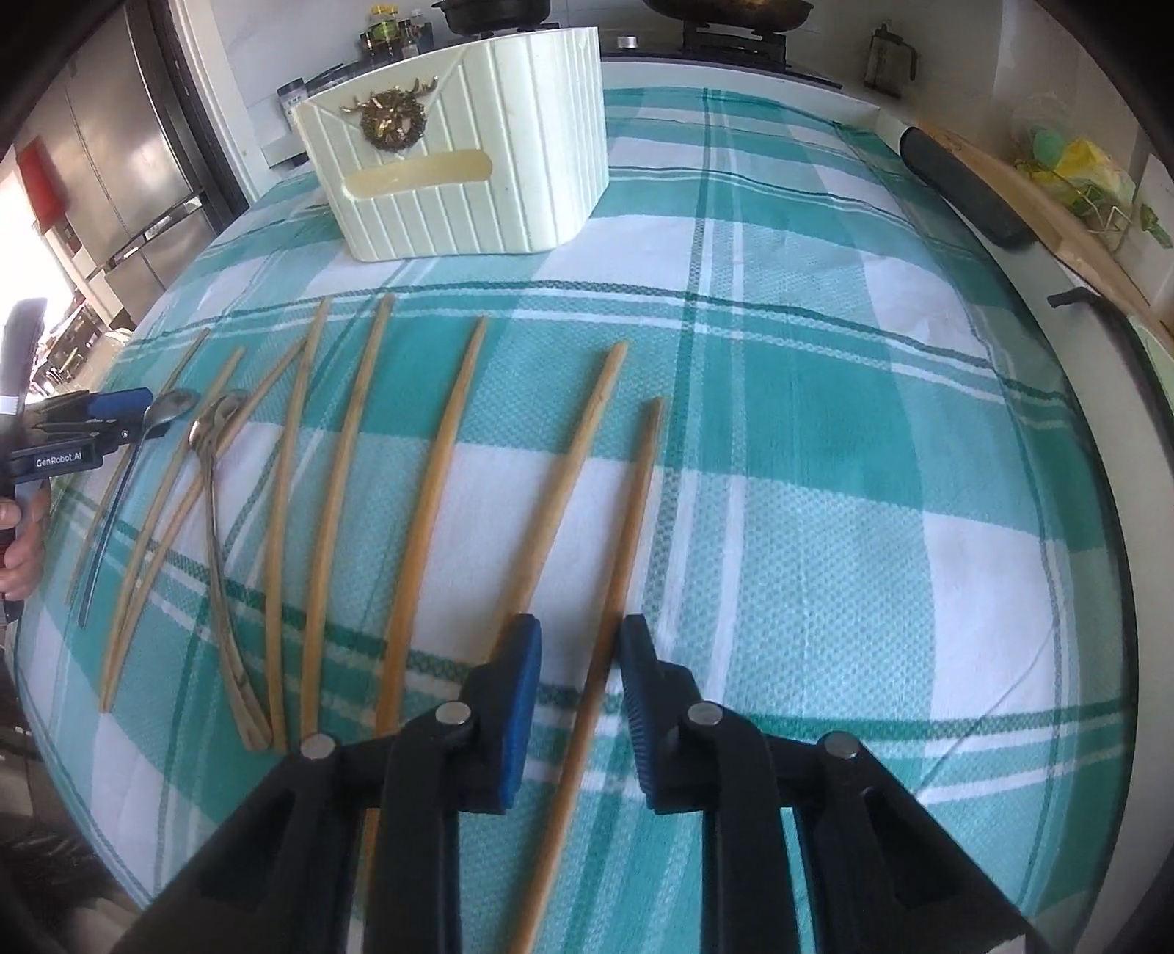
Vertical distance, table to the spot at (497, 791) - 0.054 metres
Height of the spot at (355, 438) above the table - 0.000 metres
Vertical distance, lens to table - 0.128 metres
